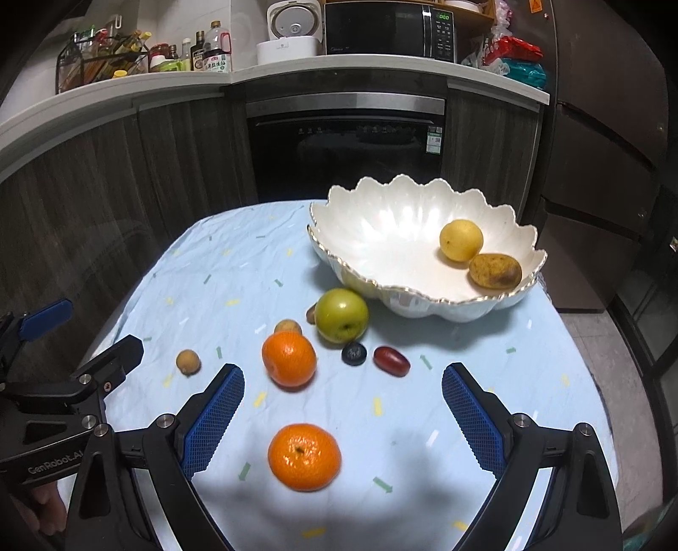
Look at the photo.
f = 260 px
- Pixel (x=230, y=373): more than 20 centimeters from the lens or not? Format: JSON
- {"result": false}
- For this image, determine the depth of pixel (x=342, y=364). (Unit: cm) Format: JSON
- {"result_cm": 22.1}
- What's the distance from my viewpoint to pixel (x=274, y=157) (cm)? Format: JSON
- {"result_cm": 72.4}
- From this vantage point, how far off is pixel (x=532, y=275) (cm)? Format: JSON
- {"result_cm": 21.1}
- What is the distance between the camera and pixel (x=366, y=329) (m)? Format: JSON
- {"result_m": 0.249}
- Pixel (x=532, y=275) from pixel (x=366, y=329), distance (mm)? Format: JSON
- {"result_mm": 179}
